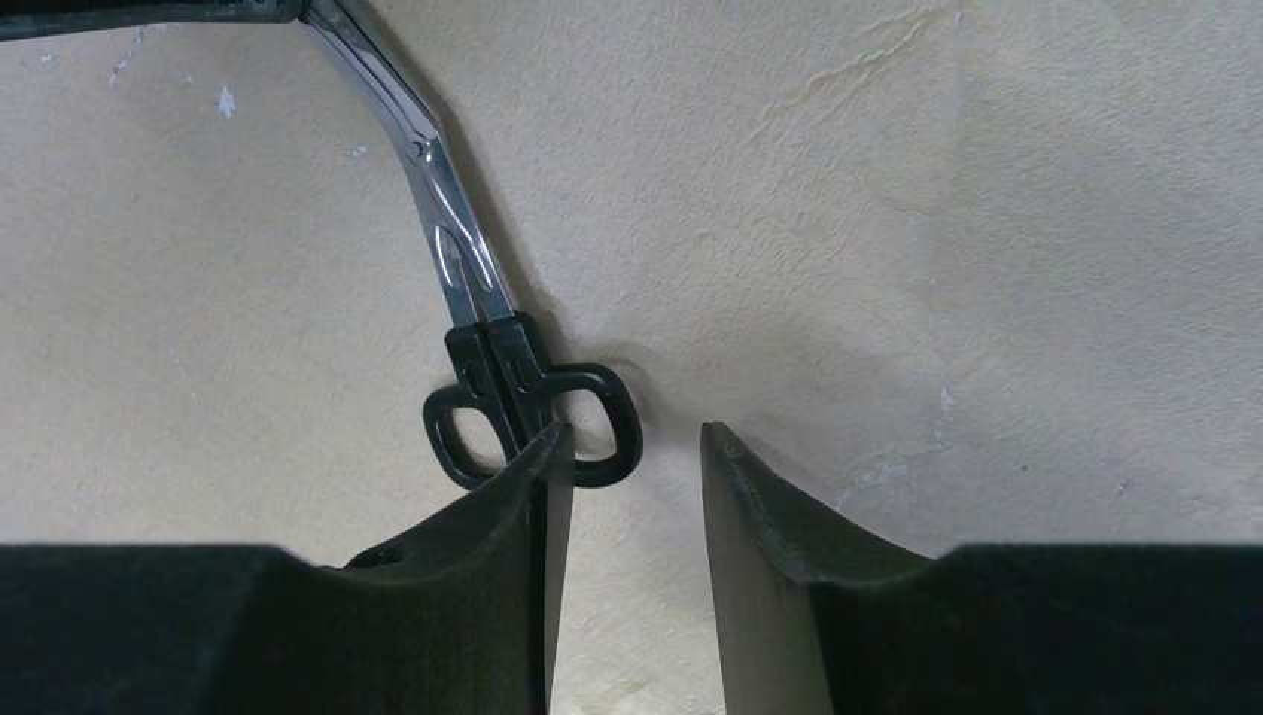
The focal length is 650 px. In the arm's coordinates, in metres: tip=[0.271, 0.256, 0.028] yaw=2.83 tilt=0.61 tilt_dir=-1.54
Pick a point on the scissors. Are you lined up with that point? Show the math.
Scissors: pixel (511, 386)
Going straight down, the gripper lands at: (654, 404)
Offset right in the image ≈ -0.035 m
Offset up in the image ≈ 0.005 m
Image right, in the arm's axes = (cos(yaw), sin(yaw)) = (cos(2.83), sin(2.83)) = (-0.952, 0.307)
Image up, in the arm's axes = (-sin(yaw), cos(yaw)) = (-0.307, -0.952)
Move = offset right * image right + offset up * image up = -0.035 * (-0.952, 0.307) + 0.005 * (-0.307, -0.952) = (0.032, -0.016) m
Target = tip + move = (0.271, 0.256) + (0.032, -0.016) = (0.303, 0.240) m
Distance to move = sqrt(0.032^2 + (-0.016)^2) = 0.036 m
Lined up (within 0.02 m)? 0.036 >= 0.02, so no
